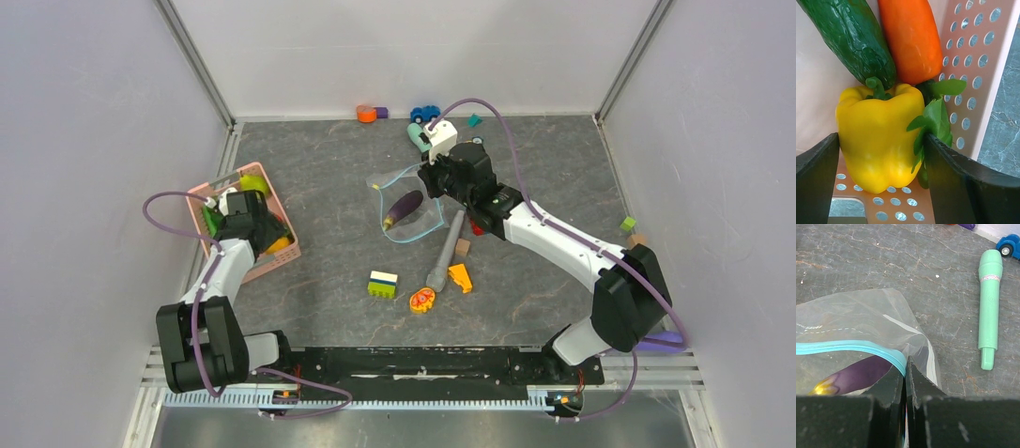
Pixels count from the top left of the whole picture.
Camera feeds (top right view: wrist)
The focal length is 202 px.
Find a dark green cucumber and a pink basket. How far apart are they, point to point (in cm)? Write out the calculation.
Dark green cucumber: pixel (851, 39), depth ≈ 13.9 cm
Pink basket: pixel (973, 70), depth ≈ 14.2 cm
Offset in the image plane ≈ 8.7 cm
Depth offset = 14.2 - 13.9 = 0.3 cm
Straight-line distance = √(offset in the image plane² + depth offset²) = √(8.7² + 0.3²) = 8.7 cm
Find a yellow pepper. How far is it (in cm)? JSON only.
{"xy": [877, 135], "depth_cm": 12.9}
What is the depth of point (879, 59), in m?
0.144
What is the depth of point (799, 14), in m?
0.165
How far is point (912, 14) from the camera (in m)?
0.145
